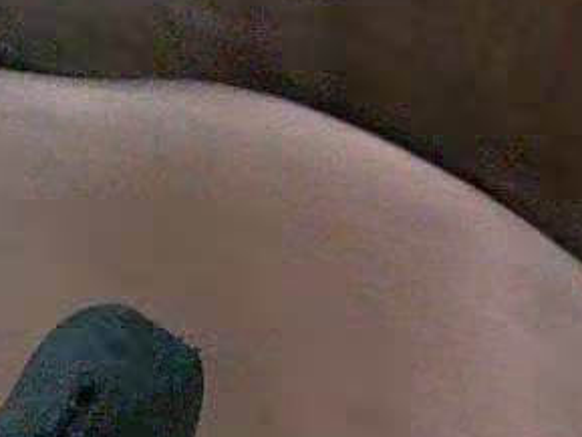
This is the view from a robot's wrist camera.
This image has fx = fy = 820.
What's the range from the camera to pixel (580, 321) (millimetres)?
approximately 510 millimetres
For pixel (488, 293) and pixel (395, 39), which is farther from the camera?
pixel (395, 39)
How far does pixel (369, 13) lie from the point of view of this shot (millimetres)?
approximately 662 millimetres
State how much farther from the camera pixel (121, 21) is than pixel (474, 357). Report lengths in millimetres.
approximately 240 millimetres
